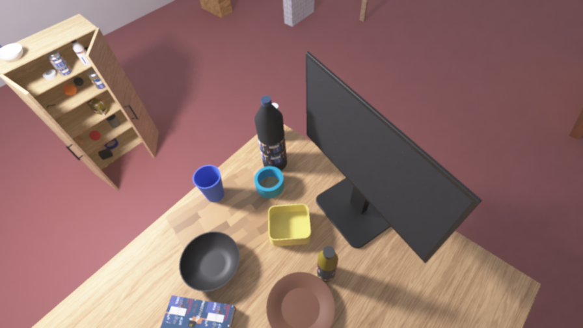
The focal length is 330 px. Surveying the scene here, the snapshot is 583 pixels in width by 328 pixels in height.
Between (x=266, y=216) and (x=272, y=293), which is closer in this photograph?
(x=272, y=293)

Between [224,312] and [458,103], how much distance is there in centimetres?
243.0

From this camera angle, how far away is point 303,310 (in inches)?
34.94

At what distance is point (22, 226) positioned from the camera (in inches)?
83.33

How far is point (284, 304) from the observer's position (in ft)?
2.947

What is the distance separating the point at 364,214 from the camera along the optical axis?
1.038m

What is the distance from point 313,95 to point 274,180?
364 mm

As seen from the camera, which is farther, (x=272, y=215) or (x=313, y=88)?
(x=272, y=215)

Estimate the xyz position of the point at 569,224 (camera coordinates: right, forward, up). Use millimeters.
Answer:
(1673, 1962, -363)

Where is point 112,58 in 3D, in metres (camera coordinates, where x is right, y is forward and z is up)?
(-1.060, 1.924, 0.621)

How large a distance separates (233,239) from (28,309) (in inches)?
63.73

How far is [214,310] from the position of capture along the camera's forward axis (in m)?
0.872

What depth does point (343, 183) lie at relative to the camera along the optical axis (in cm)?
110.7

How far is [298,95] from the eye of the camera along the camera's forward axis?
8.889ft

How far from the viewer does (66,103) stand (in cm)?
198.7

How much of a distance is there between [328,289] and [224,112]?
6.553ft

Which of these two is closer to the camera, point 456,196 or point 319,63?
point 456,196
